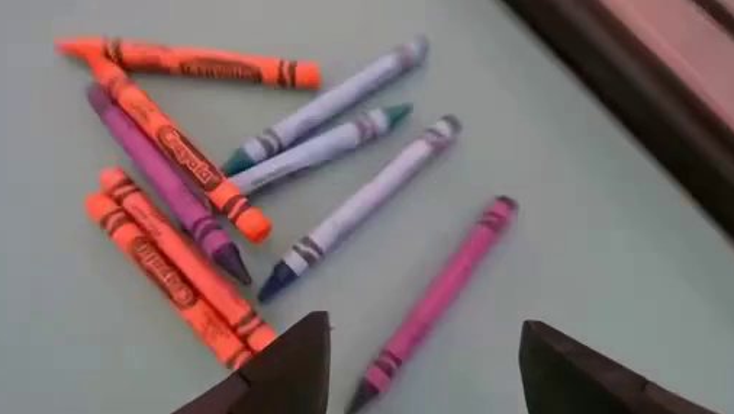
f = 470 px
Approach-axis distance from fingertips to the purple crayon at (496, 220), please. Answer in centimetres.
6.3 centimetres
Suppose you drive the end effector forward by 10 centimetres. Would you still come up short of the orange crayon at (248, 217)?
no
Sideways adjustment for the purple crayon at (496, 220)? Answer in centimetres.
2.9 centimetres right
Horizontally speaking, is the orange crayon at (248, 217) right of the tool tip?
no
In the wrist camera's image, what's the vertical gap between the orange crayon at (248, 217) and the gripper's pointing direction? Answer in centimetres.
1.6 centimetres up
